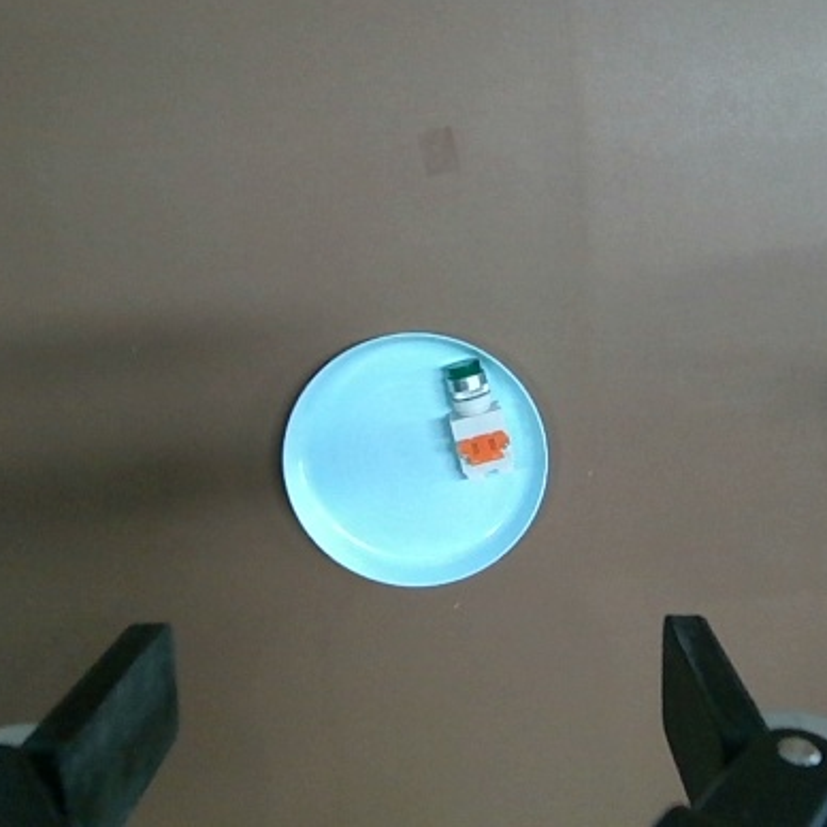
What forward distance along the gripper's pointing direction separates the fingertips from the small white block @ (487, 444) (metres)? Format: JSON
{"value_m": 0.391}
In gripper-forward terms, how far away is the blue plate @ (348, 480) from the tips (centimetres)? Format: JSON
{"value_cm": 41.8}
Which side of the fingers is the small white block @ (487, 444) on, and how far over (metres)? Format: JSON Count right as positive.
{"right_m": 0.017}
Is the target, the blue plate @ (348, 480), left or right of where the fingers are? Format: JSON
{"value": "left"}
